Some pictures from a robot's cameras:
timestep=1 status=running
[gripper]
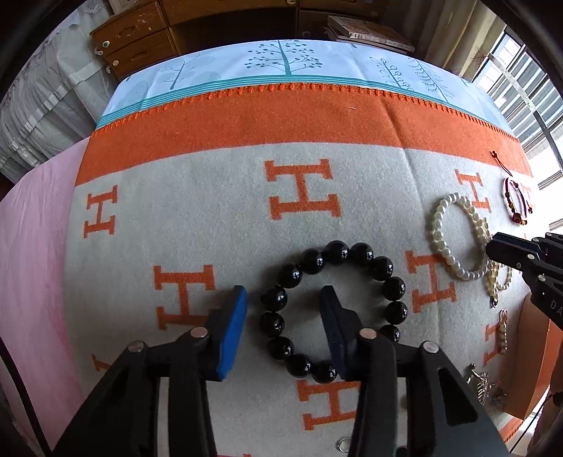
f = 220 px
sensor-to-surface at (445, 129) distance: 15.9 cm
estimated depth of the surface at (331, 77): 17.2 cm
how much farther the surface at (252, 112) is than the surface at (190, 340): 8.8 cm
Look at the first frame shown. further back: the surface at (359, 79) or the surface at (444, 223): the surface at (359, 79)
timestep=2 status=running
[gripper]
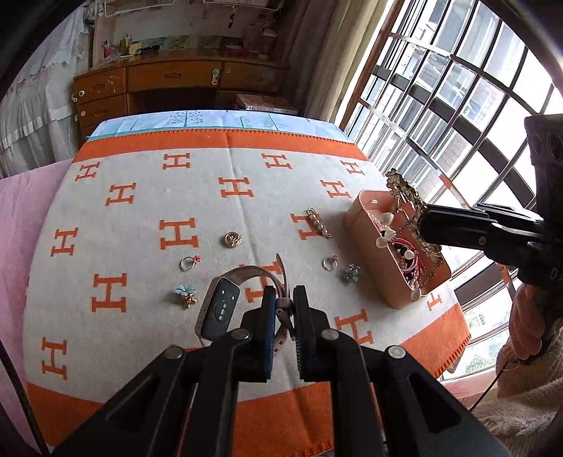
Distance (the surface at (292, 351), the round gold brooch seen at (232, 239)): 14.0 cm
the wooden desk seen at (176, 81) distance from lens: 76.4 cm
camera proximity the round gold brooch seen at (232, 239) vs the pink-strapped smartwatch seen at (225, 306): the pink-strapped smartwatch
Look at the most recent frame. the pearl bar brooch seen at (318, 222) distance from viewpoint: 29.8 cm
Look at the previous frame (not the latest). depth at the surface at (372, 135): 15.3 cm
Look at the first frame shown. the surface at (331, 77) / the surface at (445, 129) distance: 13.4 cm
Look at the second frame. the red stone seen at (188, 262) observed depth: 21.9 cm
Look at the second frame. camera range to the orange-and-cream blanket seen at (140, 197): 25.1 cm
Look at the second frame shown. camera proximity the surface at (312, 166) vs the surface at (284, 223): the surface at (284, 223)
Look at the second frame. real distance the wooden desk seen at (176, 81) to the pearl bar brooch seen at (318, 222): 105.3 cm
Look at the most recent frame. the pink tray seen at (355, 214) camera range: 29.1 cm
